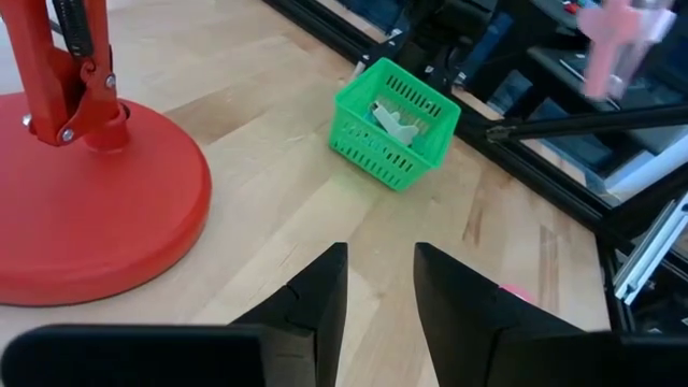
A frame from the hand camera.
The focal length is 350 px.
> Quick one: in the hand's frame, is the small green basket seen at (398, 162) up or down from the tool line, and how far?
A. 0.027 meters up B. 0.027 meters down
B. 0.027 meters down
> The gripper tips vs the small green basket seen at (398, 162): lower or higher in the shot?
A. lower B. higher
A. lower
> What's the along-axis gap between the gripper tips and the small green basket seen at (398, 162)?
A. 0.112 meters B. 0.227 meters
B. 0.227 meters
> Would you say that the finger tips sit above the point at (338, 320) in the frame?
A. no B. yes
B. yes
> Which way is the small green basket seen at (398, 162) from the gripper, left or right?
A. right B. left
A. right
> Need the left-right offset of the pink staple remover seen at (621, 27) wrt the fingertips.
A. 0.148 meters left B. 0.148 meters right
B. 0.148 meters right
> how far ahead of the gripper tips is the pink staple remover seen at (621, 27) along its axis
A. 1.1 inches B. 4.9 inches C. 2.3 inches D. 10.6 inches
B. 4.9 inches
